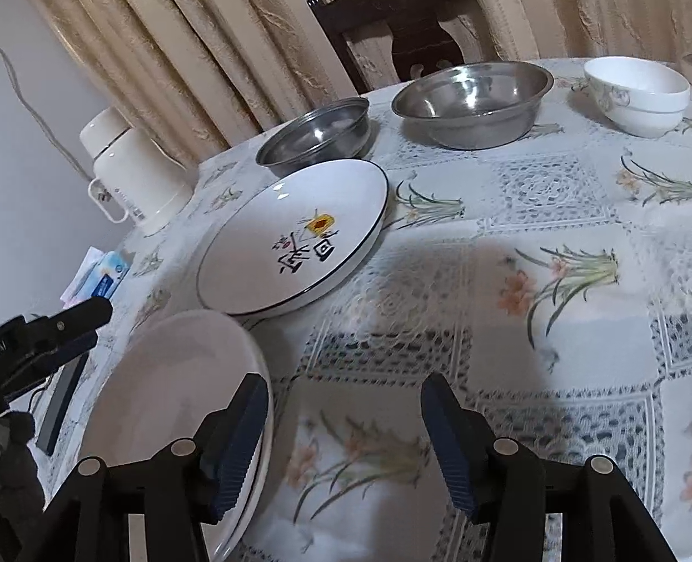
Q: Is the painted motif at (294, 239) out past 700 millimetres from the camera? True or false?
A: False
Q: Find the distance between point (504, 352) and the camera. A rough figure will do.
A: 16 centimetres
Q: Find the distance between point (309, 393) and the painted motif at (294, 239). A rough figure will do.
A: 15 centimetres
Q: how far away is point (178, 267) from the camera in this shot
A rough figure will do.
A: 40 centimetres
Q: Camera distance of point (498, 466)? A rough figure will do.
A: 7 centimetres
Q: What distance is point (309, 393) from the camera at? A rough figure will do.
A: 20 centimetres
